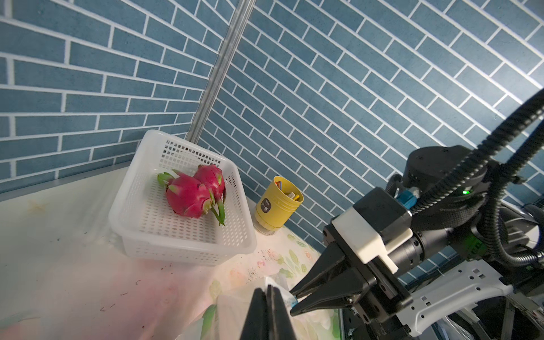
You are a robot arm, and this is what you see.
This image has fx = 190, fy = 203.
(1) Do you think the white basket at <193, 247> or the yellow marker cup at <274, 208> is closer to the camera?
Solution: The white basket
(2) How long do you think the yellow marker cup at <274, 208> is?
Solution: 18.4cm
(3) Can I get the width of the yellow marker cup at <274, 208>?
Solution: 10.3cm
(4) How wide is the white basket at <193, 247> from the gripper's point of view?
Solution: 26.8cm
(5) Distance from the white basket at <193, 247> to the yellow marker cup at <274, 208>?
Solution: 29.3cm
